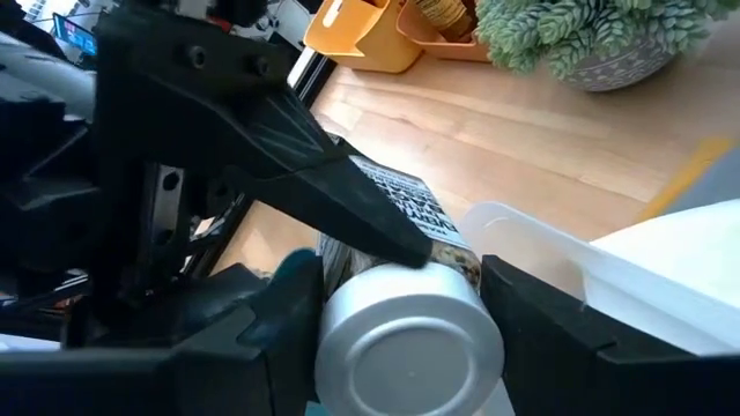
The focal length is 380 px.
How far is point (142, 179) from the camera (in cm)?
11.0
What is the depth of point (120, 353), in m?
0.04
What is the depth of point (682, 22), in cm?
18.8
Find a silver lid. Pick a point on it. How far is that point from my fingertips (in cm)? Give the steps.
Where the fingertips would meet: at (406, 273), depth ~ 10.9 cm
Silver lid: at (405, 348), depth ~ 8.1 cm
Ahead = object depth - fingertip depth = 8.1 - 10.9 = -2.8 cm
Right of the fingertips ~ -0.3 cm
Down from the fingertips ~ 1.1 cm
Total distance = sqrt(ahead**2 + right**2 + down**2) = sqrt((-2.8)**2 + (-0.3)**2 + 1.1**2) = 3.0 cm
